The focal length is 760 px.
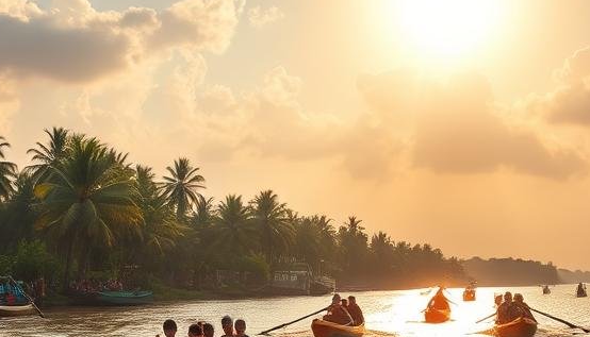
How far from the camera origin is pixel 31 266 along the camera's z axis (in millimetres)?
50225

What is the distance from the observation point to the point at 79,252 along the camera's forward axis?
59681 mm

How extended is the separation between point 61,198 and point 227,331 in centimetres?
3739

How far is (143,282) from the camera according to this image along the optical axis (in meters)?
67.4

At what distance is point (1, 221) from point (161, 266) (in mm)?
16210

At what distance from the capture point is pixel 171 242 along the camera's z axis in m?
70.8

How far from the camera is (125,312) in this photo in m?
48.5

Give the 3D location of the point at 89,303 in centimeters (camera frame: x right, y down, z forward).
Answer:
(-1483, 977, 5336)

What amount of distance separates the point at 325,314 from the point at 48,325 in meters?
14.3

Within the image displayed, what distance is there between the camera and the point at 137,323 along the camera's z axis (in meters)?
37.9

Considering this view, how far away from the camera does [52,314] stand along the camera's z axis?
44.7 m

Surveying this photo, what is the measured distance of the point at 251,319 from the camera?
46554 millimetres

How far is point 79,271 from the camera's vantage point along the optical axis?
191 feet

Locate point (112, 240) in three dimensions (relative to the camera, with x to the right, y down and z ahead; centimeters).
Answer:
(-1330, 528, 5399)

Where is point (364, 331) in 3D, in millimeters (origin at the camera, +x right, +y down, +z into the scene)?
(2538, 6097, 28267)
